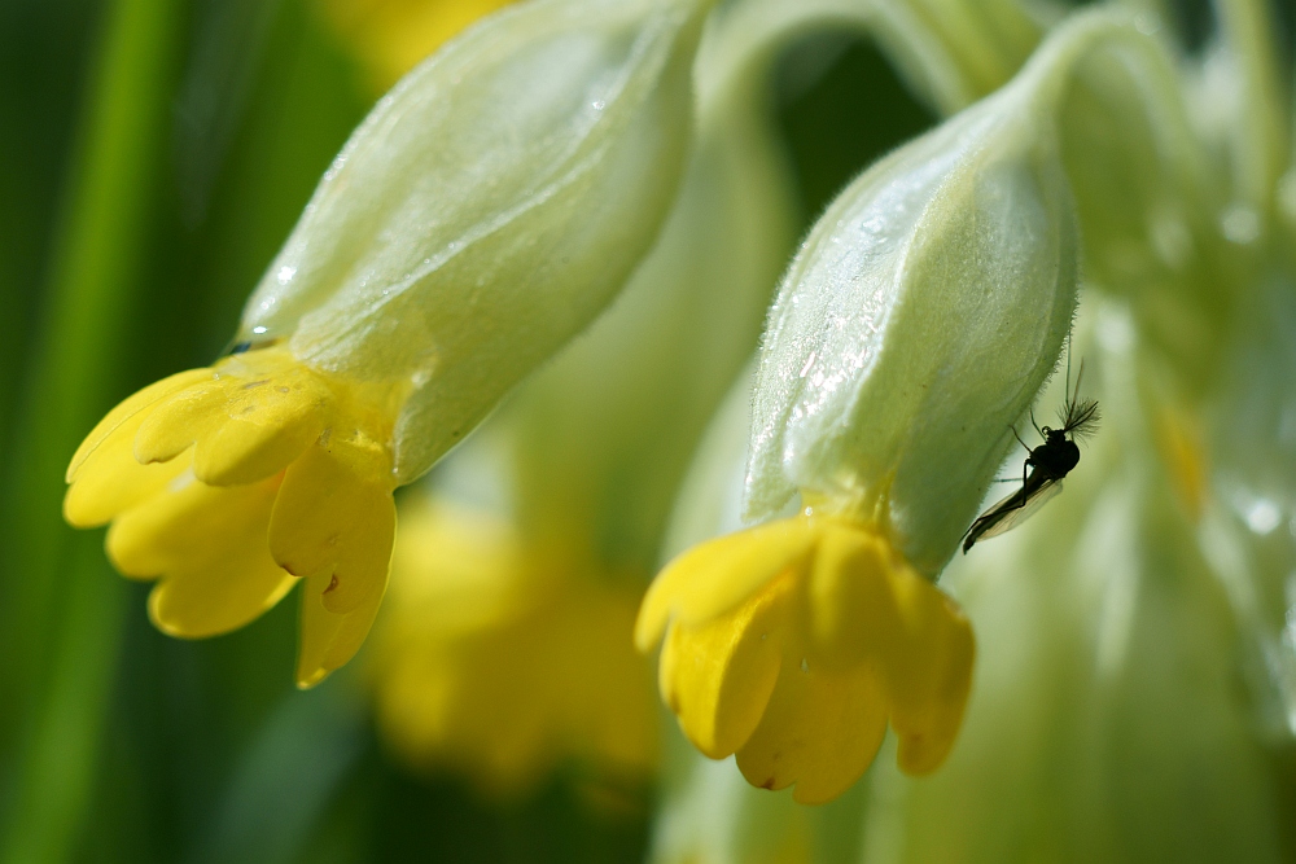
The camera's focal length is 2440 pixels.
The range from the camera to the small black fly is 3 inches.
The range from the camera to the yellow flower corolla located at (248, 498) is 3 inches.
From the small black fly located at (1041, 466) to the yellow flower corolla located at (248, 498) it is 1 inch.
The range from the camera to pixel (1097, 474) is 3 inches.
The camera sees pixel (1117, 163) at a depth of 3 inches.
